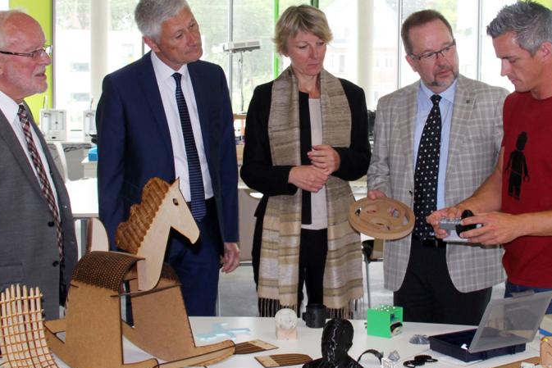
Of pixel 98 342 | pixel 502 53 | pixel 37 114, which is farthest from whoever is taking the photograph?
pixel 37 114

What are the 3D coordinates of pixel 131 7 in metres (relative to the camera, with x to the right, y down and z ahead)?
(-2.37, -2.89, 12.33)

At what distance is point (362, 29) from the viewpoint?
467 inches

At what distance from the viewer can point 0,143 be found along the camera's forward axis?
89.1 inches

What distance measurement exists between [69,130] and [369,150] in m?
9.37

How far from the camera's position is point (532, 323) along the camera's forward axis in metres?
2.28

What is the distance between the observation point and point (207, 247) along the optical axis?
2922 mm

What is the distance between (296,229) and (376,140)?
18.8 inches

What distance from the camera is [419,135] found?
2.88m

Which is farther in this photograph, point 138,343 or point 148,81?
point 148,81

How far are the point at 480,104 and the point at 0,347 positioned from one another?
6.04 feet

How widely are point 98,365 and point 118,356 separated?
0.26ft

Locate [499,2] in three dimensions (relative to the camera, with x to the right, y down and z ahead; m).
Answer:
(3.99, -3.25, 13.30)

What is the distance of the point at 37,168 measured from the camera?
2.41 meters

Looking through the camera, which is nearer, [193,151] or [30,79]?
[30,79]

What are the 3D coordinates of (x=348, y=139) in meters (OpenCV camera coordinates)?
(0.30, -0.18, 3.13)

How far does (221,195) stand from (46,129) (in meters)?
8.34

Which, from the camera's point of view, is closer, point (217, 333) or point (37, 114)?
point (217, 333)

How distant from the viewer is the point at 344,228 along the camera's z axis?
3.07 metres

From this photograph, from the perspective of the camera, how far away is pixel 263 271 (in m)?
3.08

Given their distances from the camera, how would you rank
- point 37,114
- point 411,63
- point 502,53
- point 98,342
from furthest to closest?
point 37,114
point 411,63
point 502,53
point 98,342

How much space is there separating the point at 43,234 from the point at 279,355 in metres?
0.81

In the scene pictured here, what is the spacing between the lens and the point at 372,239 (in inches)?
196
